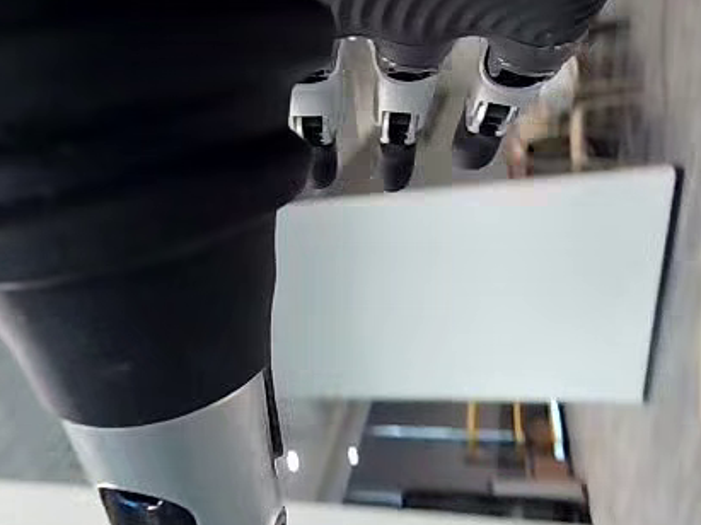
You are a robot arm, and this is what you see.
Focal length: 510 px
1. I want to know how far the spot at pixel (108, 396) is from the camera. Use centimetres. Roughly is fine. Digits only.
6
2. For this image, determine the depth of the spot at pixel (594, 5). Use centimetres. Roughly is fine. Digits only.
10
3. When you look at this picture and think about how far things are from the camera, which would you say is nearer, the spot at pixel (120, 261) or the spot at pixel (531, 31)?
spot at pixel (120, 261)
